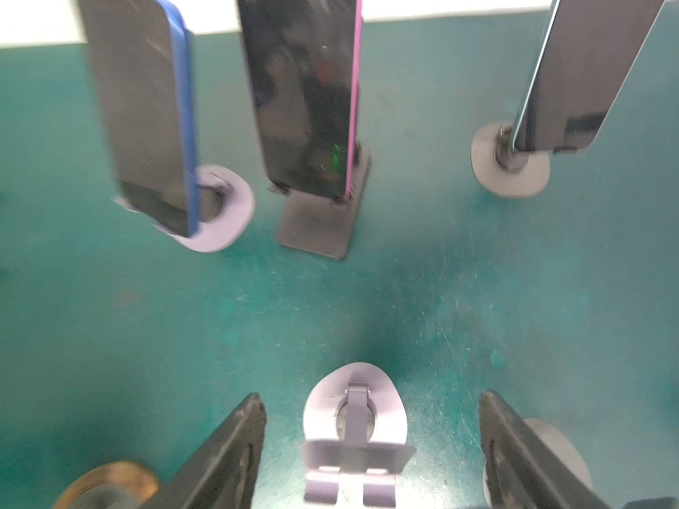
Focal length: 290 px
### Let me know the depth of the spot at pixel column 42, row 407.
Maybe 28.0 cm.

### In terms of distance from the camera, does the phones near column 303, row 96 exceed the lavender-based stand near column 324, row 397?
no

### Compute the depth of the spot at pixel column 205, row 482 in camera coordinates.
The depth is 7.3 cm.

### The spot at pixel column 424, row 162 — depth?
Maybe 30.1 cm.

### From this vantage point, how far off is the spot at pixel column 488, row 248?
It's about 27.0 cm away.

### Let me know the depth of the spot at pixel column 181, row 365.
27.7 cm from the camera.

